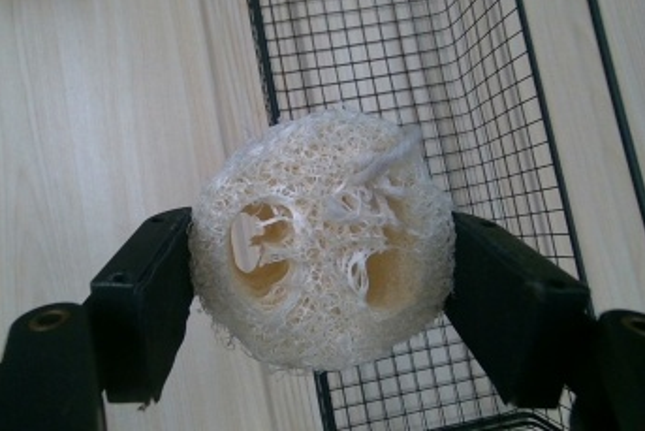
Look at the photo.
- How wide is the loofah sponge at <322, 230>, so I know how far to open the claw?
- Probably around 5.9cm.
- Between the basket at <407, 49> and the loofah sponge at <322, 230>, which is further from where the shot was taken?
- The basket is deeper.
